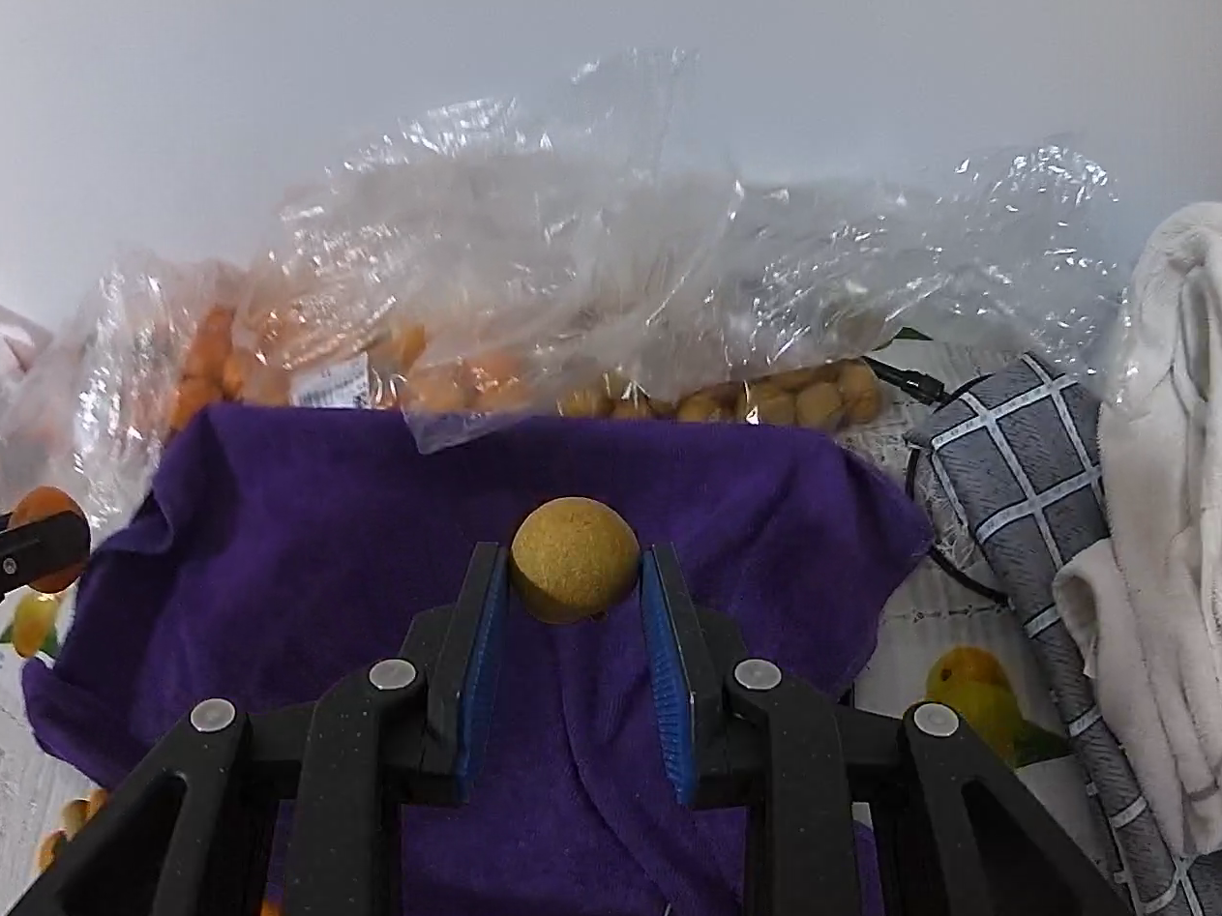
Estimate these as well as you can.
Query: Is the small round brownish-yellow fruit at <575, 558> less than 2 inches in width? (Y/N)
Result: Y
Query: Toward which side of the frame must the grey checked cloth at <1028, 488> be moved to get to the small round brownish-yellow fruit at <575, 558>? Say left or right.
Result: left
Query: In this wrist-camera shot, is the bags at <524, 295> to the right or the left of the grey checked cloth at <1028, 488>?
Result: left
Query: Toward the bags at <524, 295>: does the small round brownish-yellow fruit at <575, 558> go closer to the camera or farther from the camera?
Result: farther
Query: in the picture, is the bags at <524, 295> down or up relative to the grey checked cloth at <1028, 488>?
Result: up
